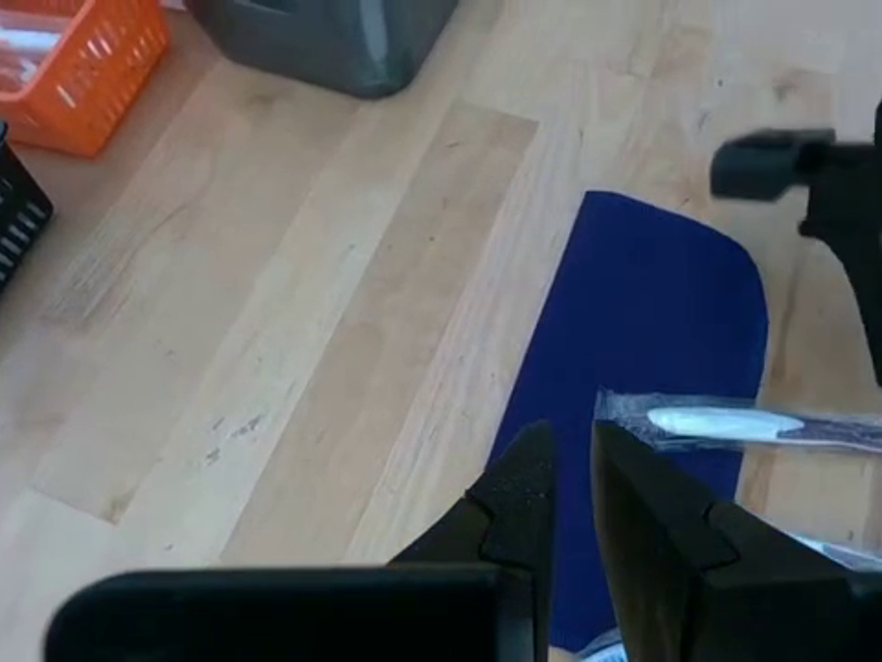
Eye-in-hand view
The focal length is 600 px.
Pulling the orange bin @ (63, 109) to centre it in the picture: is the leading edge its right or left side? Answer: Right
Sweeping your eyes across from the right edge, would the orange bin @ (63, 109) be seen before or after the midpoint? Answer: After
